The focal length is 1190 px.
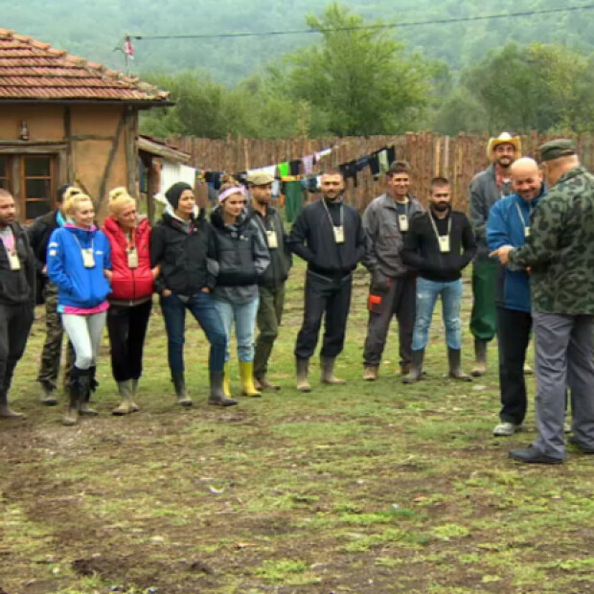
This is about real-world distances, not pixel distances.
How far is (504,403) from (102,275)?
3270 mm

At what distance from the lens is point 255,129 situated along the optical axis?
57344mm

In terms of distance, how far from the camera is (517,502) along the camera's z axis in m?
6.62

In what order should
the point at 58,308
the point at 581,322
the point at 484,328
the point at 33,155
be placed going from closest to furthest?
the point at 581,322, the point at 58,308, the point at 484,328, the point at 33,155

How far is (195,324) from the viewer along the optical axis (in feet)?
51.7

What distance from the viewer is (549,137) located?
2419cm

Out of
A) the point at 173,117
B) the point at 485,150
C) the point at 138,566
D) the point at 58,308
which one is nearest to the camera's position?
the point at 138,566

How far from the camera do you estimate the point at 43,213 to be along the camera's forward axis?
59.5 feet

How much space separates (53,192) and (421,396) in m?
9.42

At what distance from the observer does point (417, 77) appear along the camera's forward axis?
5625cm

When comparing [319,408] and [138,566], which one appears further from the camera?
[319,408]

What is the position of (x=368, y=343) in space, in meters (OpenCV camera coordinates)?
(0.67, 0.44, 11.15)

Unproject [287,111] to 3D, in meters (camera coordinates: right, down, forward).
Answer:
(-0.46, -9.43, 60.44)

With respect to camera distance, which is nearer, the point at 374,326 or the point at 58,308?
the point at 58,308

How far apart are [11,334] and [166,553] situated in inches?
165

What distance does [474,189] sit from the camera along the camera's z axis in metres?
10.7

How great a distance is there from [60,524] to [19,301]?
3259 mm

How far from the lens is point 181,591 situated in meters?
5.35

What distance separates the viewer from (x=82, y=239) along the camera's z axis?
9344 mm

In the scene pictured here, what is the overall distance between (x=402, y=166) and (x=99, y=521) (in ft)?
17.9

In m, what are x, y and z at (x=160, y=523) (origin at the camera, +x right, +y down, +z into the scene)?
(-0.74, 1.23, 6.46)

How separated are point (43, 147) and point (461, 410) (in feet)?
33.6
